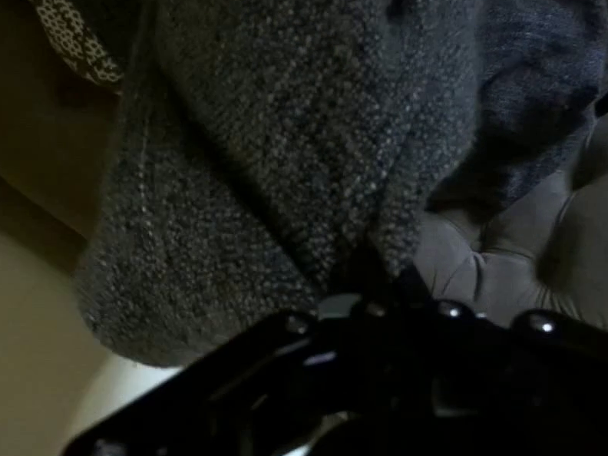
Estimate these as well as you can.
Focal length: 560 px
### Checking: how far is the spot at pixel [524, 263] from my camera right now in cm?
About 69.3 centimeters

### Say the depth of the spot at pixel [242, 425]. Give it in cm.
About 10.6 centimeters

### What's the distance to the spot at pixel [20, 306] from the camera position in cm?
About 56.0 centimeters

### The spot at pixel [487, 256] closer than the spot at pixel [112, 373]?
No

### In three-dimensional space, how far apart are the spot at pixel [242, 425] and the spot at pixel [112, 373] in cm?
About 53.4 centimeters

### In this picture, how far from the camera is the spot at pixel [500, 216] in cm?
About 77.1 centimeters

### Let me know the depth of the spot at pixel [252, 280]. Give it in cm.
About 16.7 centimeters

